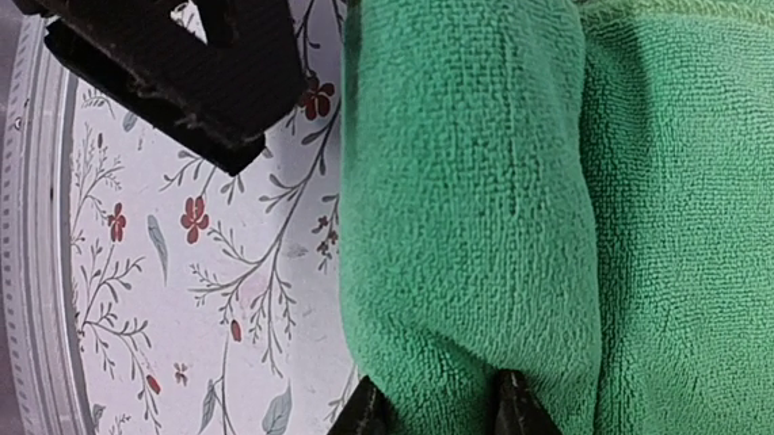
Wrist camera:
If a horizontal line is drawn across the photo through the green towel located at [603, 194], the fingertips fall below it.
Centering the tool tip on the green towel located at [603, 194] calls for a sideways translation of 4 centimetres to the right.
